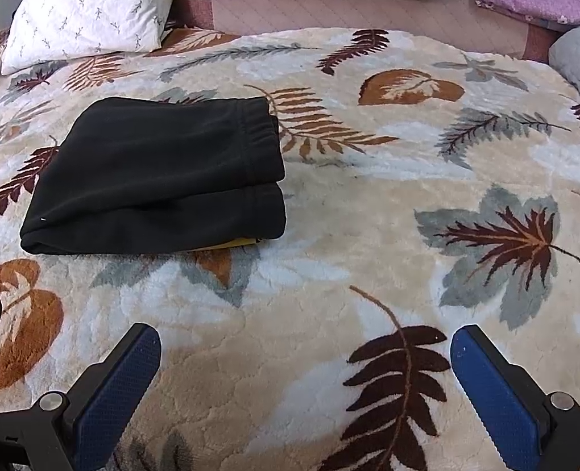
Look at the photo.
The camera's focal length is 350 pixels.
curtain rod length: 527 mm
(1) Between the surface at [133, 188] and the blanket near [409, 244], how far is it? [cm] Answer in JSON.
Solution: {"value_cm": 19.3}
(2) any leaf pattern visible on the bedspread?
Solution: yes, all over it
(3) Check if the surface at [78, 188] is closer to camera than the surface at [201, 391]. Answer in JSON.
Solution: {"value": false}
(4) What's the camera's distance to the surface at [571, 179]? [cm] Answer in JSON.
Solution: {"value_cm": 28.2}
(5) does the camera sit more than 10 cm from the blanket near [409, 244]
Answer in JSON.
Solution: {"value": true}
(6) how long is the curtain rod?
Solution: 527 mm
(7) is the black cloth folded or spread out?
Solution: It's folded.
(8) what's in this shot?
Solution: A wrist or gripper camera view of a leaf-patterned bedspread with folded dark fabric on it, a pale pillow at the top left and two gripper fingers at the bottom.
